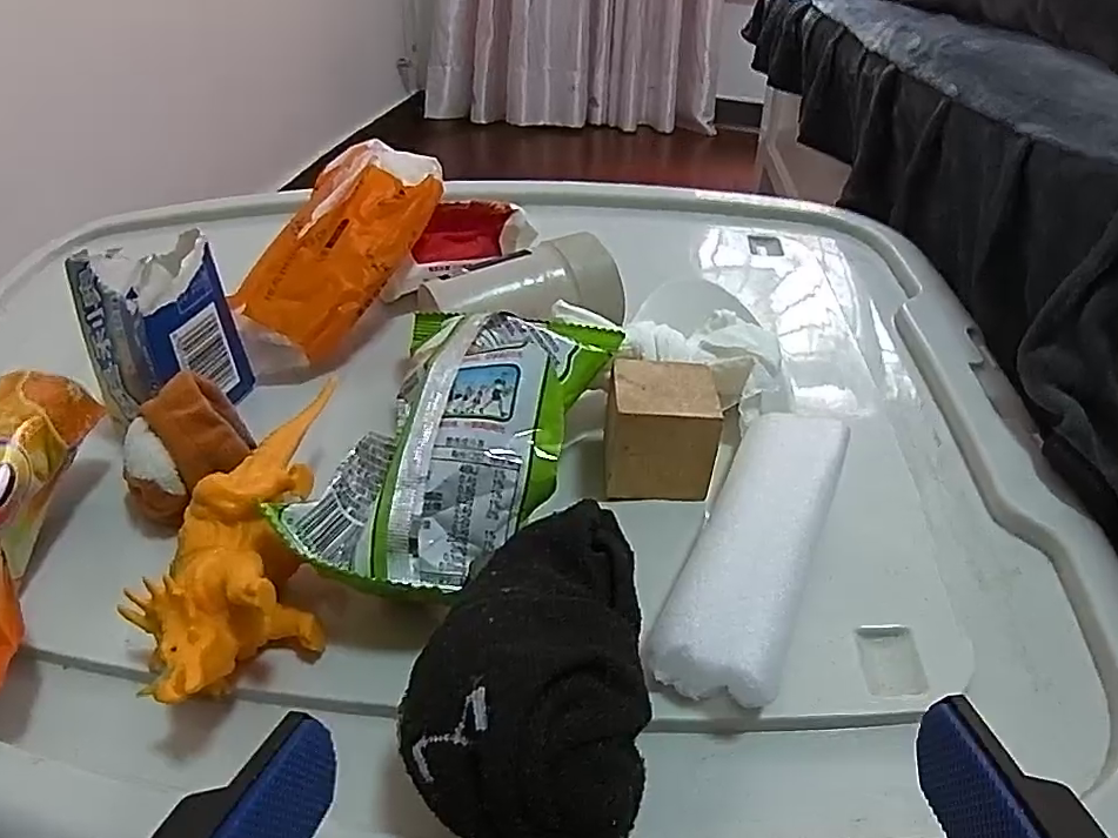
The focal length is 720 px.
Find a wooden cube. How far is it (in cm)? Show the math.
Pixel: (662, 429)
Edge pixels: (660, 499), (667, 361)
Apparent size = √((667 - 660)² + (499 - 361)²) = 138 px
True size ≈ 4.7 cm
Depth = focal length × true size / apparent size = 720 × 4.7 / 138 = 24.5 cm
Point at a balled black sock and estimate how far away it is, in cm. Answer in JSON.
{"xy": [539, 711], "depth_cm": 12.8}
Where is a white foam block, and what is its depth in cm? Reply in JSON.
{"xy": [750, 558], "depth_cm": 20.1}
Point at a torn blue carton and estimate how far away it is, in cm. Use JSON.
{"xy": [162, 323], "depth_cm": 22.5}
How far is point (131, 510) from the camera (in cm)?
22.6
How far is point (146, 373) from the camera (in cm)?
23.1
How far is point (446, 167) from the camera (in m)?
1.558
